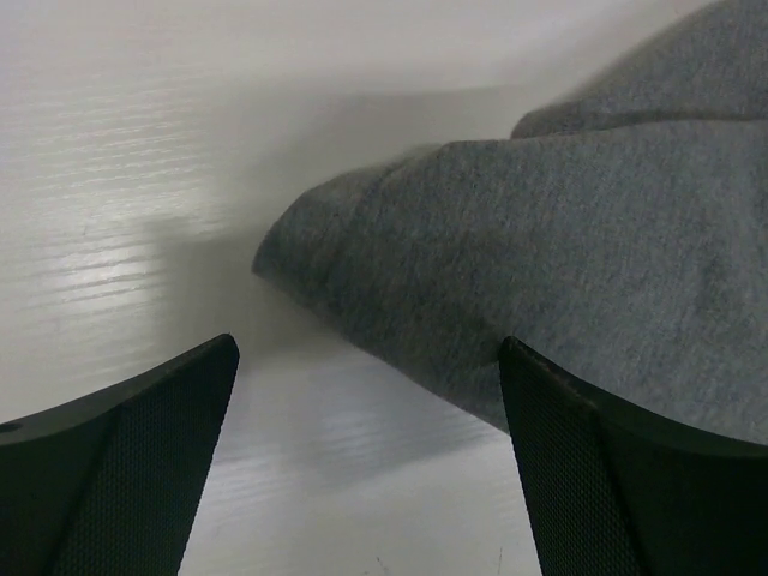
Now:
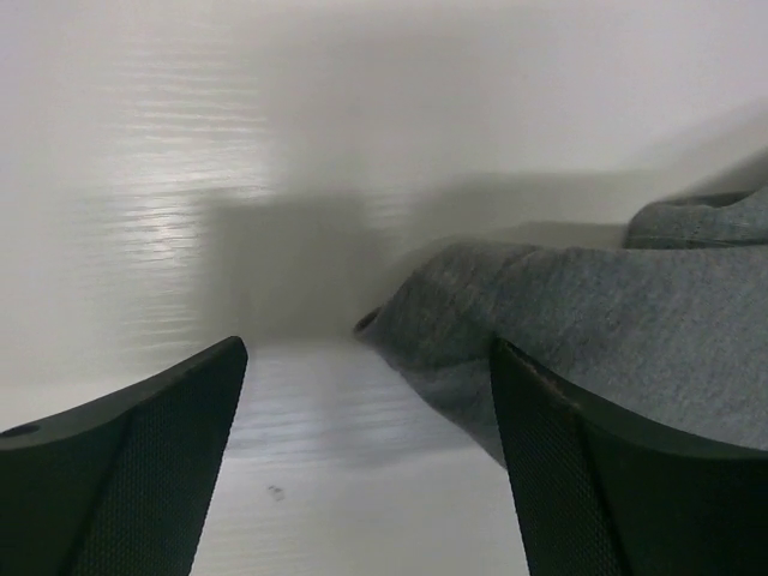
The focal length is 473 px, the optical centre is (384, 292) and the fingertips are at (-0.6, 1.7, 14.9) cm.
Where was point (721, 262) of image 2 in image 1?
[587, 141]
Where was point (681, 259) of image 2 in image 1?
[548, 143]
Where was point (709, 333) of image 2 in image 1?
[587, 212]
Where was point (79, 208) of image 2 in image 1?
out of view
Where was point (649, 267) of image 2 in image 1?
[520, 152]
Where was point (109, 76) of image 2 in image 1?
out of view
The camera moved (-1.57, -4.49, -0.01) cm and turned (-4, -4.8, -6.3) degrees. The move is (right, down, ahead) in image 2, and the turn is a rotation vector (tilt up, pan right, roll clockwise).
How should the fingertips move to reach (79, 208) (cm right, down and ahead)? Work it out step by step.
Same point in image 1: out of view, so can't triangulate
Estimated depth ≈ 14.0 cm
Right of the camera = (x - centre x) * depth / focal length = (79 - 384) * 14.0 / 473 = -9.0 cm
Down from the camera = (y - centre y) * depth / focal length = (208 - 292) * 14.0 / 473 = -2.5 cm
From the fingertips = (right, down, depth) - fingertips = (-9.0, -2.5, 14.0) - (-0.6, 1.7, 14.9) = (-8.4, -4.2, -0.9) cm
Would closing now pinch that exact spot? no
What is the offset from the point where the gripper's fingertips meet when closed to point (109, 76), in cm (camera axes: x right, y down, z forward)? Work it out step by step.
Same point in image 1: out of view, so can't triangulate
Estimated depth ≈ 13.2 cm
Right of the camera = (x - centre x) * depth / focal length = (109 - 384) * 13.2 / 473 = -7.7 cm
Down from the camera = (y - centre y) * depth / focal length = (76 - 292) * 13.2 / 473 = -6.0 cm
From the fingertips = (right, down, depth) - fingertips = (-7.7, -6.0, 13.2) - (-0.6, 1.7, 14.9) = (-7.1, -7.7, -1.7) cm
Would closing now pinch that exact spot? no
